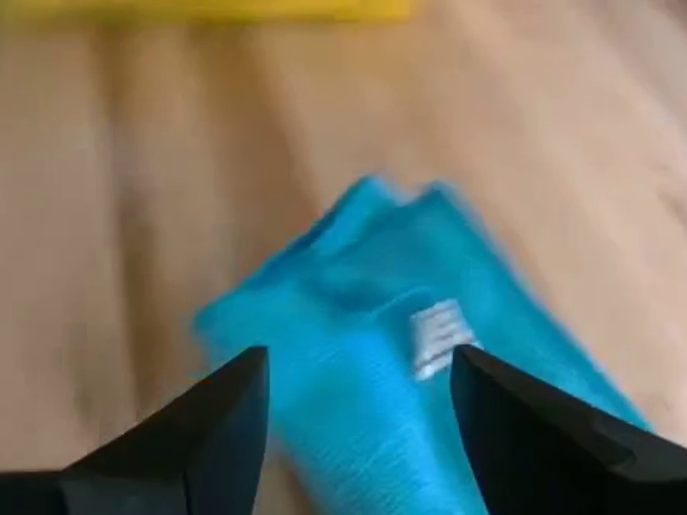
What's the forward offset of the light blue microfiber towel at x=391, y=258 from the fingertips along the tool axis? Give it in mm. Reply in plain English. 90 millimetres in the pointing direction.
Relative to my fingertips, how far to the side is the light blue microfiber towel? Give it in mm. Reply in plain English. That's 17 millimetres to the right.
